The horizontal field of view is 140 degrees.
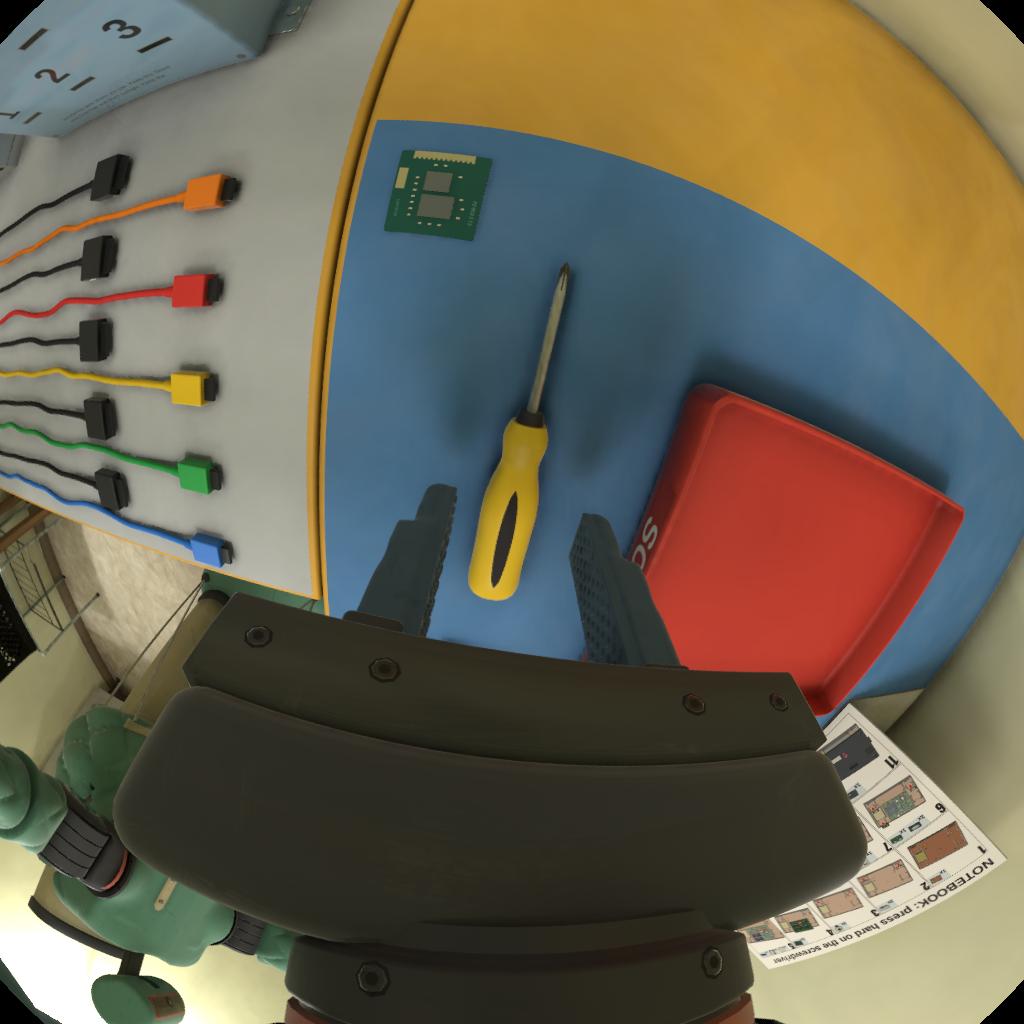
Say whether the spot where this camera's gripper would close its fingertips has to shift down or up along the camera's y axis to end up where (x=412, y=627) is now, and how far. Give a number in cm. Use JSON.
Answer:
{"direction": "down", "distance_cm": 2.0}

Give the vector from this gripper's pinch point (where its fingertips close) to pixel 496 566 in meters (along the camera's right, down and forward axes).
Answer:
(-0.008, 0.020, 0.030)

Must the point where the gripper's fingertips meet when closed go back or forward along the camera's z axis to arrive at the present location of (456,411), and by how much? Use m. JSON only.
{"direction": "forward", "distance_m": 0.022}

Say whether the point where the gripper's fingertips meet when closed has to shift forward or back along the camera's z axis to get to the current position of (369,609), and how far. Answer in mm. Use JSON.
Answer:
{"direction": "back", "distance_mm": 70}

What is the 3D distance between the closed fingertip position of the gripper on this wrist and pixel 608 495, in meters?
0.061

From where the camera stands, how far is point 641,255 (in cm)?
14.2

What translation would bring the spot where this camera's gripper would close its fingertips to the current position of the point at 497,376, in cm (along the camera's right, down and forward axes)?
(-0.7, -6.0, 1.5)

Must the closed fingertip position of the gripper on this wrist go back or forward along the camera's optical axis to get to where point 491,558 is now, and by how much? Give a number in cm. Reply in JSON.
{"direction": "forward", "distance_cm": 2.8}

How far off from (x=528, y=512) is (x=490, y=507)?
1.6 cm

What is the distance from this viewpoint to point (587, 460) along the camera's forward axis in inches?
7.26

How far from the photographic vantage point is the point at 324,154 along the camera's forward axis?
118 millimetres

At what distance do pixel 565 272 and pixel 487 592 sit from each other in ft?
0.458

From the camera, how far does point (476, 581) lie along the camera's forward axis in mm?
188

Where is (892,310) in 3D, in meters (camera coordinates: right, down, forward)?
(0.205, -0.109, 0.139)

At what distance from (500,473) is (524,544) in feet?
0.109

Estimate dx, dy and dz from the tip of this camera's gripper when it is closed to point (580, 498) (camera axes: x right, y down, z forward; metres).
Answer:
(0.031, -0.010, 0.041)

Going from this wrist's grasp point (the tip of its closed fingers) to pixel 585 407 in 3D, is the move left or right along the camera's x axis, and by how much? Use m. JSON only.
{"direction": "right", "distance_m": 0.030}

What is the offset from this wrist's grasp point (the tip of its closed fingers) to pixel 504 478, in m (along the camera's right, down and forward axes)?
(-0.004, -0.017, 0.015)

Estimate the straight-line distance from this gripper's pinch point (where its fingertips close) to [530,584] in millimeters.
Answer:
73

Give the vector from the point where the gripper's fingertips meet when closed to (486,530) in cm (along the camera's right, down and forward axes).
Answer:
(-1.2, 0.4, 2.4)
